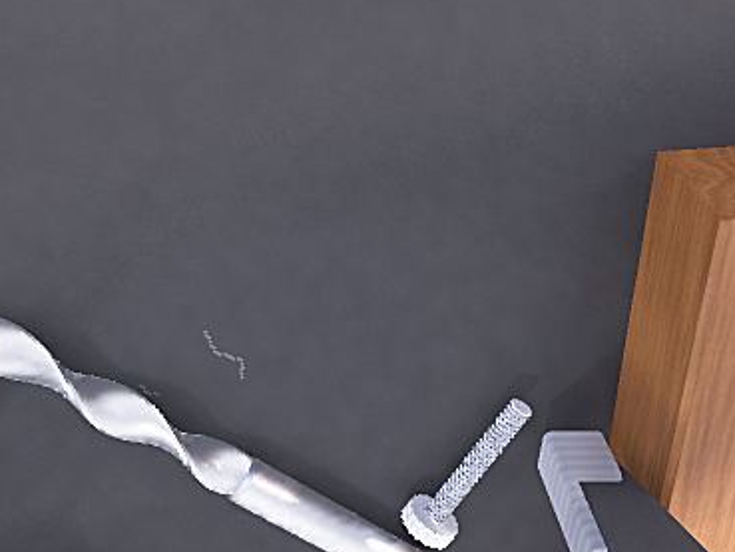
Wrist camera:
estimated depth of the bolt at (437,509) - 6 inches
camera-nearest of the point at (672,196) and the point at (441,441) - the point at (672,196)
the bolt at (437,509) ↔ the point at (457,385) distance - 1 inch
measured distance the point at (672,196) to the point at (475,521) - 3 inches
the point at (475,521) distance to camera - 7 inches
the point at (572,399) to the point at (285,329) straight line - 2 inches
